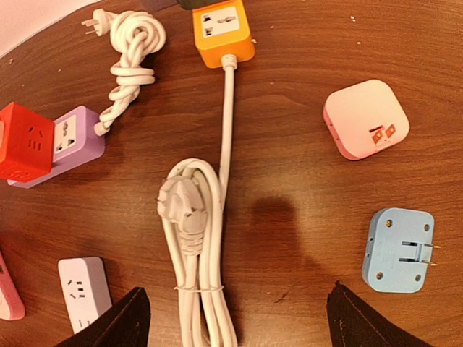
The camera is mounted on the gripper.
Q: Suppose the red socket cube near (26, 147) doesn't move. Would the gripper need to move left to come in line with it?
Options: Yes | No
A: Yes
Q: To bring the plug near (82, 277) into line with the stationary gripper, toward which side of the picture should it be moved?
Options: right | left
A: right
Q: To bring the purple power strip near (87, 148) to the pale blue power strip near (399, 243), is the motion to the right or to the left in the image?
Options: right | left
A: right
Q: Does a 3 centimeters forward stroke of the gripper carry the fingertips past the plug near (82, 277)?
Options: Yes | No
A: No
